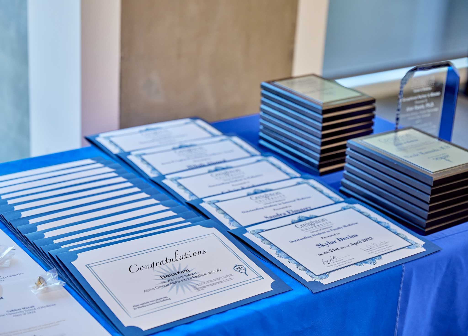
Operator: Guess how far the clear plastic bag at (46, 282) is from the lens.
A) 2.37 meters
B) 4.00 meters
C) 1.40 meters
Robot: C)
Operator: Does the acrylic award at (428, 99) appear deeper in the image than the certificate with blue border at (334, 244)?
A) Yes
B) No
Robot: A)
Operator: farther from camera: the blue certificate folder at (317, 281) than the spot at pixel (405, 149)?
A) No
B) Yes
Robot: A)
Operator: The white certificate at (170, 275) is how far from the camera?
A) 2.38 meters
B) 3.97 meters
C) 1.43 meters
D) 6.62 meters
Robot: C)
